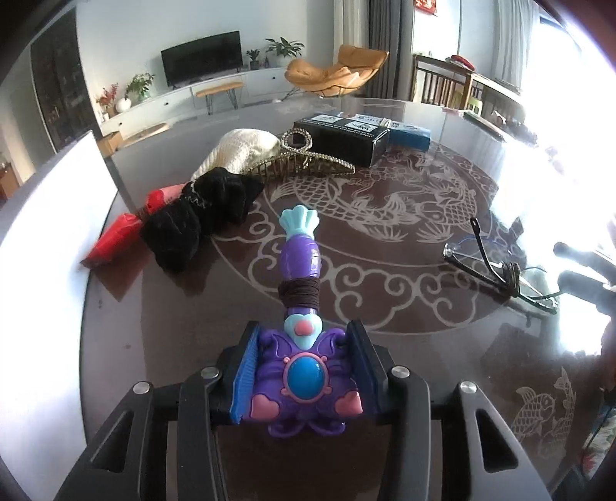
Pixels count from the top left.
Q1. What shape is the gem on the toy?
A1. Oval

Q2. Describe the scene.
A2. A gripper holds a colourful toy over a dark, glossy table decorated with pale swirling patterns. Glasses, small boxes, hair accessories and a red item lie on the table. Behind it is a living area with a TV on a white cabinet, plants and a tan lounge chair.

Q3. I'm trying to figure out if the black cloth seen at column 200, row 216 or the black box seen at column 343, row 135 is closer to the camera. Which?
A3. black cloth

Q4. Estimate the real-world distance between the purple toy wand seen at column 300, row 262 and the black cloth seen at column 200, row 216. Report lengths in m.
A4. 0.091

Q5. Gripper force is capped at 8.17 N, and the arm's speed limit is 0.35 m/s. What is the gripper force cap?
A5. The gripper force is capped at 8.17 N.

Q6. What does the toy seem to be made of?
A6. Plastic

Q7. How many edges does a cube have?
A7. A cube has 12 edges.

